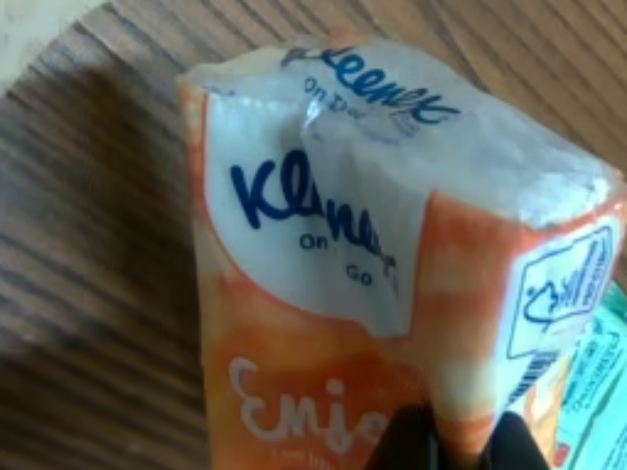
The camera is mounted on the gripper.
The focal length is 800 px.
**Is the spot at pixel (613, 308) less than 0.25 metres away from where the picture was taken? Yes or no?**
yes

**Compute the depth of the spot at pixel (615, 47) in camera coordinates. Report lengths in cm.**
about 21.0 centimetres

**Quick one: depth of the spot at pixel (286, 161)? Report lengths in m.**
about 0.098 metres

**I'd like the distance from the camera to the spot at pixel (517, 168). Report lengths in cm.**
about 8.3 centimetres

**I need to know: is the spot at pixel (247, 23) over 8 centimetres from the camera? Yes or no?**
yes

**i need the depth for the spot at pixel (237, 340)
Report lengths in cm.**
about 11.4 centimetres

